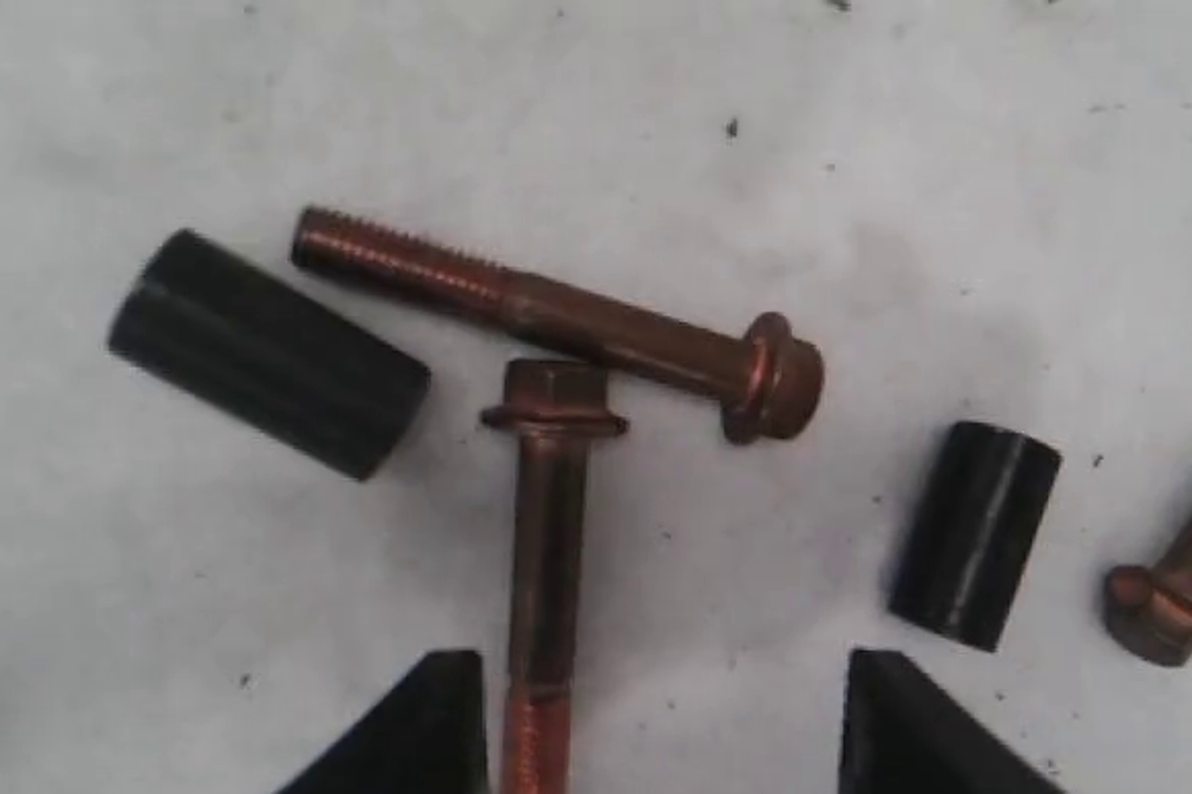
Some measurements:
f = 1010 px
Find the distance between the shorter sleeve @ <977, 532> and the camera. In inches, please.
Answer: It's 6.2 inches away.
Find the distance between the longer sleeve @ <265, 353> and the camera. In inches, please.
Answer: It's 4.8 inches away.
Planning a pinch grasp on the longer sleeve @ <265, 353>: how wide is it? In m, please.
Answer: The longer sleeve @ <265, 353>: about 0.017 metres.
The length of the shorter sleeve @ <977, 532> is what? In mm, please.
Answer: 34 millimetres.
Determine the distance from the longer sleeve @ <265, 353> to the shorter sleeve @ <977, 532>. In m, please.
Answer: Close to 0.106 metres.
